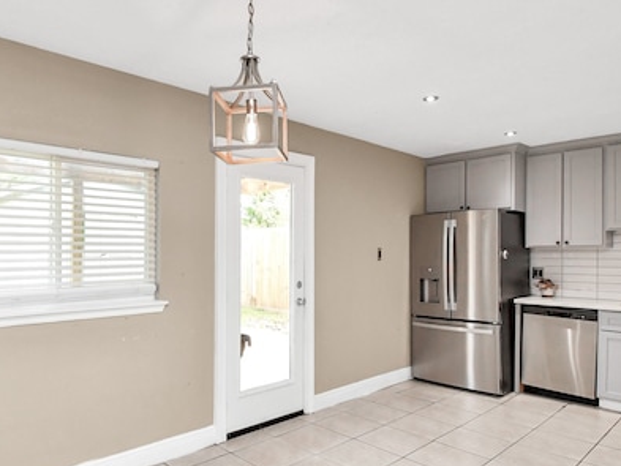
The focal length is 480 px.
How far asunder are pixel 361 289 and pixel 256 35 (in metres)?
2.84

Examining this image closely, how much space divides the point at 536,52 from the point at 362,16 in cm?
111

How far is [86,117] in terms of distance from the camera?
270 cm

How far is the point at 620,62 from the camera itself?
2.95m

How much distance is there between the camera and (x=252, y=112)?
65.7 inches

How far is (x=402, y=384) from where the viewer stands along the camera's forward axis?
5105 mm

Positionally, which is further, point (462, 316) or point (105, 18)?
point (462, 316)

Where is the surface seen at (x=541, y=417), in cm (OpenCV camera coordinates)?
(192, 156, 424)

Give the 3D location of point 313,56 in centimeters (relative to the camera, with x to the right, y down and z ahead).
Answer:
(1, -100, 274)

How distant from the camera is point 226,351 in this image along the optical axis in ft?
11.2

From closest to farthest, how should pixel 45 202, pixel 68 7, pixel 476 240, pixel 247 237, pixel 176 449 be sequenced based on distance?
pixel 68 7, pixel 45 202, pixel 176 449, pixel 247 237, pixel 476 240

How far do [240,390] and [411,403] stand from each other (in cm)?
174

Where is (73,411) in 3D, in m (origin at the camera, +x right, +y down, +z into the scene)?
(-1.35, 1.02, 2.60)

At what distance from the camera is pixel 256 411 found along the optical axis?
3692 mm

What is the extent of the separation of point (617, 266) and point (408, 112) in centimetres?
276

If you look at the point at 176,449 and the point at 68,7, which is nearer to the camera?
the point at 68,7

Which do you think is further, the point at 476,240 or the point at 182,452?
the point at 476,240

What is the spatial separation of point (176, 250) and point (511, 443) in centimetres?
279

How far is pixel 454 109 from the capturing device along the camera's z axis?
382 cm

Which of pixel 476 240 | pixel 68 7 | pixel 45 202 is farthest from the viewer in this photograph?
pixel 476 240

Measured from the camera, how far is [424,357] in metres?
5.21

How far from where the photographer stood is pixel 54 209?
2.57m

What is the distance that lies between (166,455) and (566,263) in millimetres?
4374
